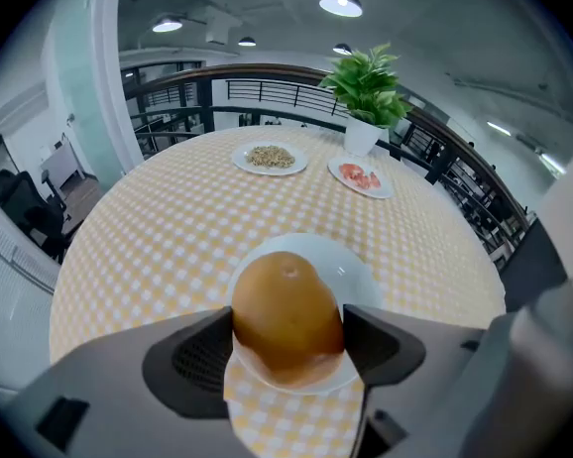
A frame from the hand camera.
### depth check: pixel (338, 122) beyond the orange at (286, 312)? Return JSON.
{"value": true}

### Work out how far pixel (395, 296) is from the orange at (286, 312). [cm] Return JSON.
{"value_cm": 15.8}

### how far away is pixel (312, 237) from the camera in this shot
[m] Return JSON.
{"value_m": 0.174}

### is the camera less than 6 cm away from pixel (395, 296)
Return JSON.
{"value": false}

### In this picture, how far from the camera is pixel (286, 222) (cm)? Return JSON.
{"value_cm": 19.5}

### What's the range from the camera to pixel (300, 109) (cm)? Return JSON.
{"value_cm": 495.0}

